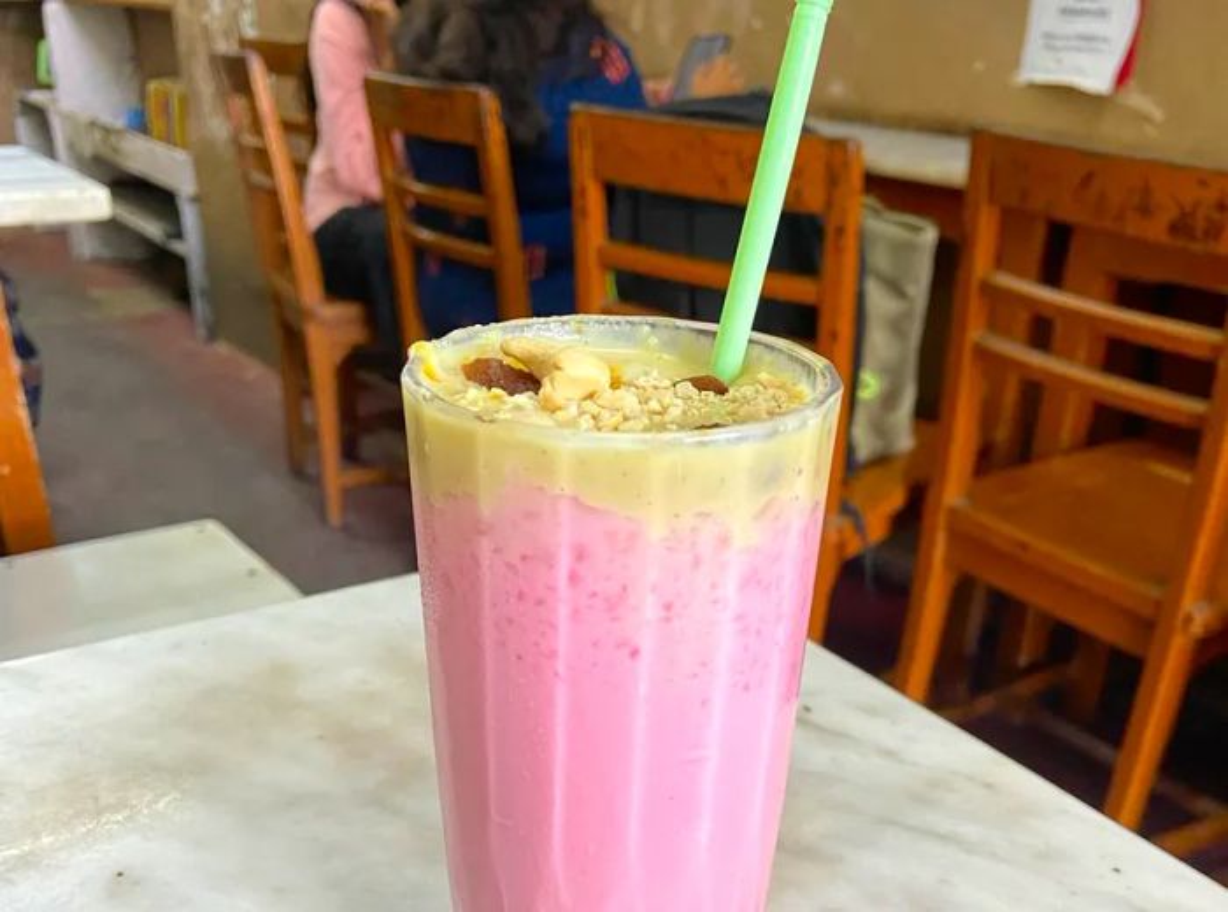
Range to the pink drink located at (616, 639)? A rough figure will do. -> around 15 in
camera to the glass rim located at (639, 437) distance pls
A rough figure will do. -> around 14 in
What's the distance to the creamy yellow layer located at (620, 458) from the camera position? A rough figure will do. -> around 14 in
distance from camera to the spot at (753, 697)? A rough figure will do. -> around 15 in
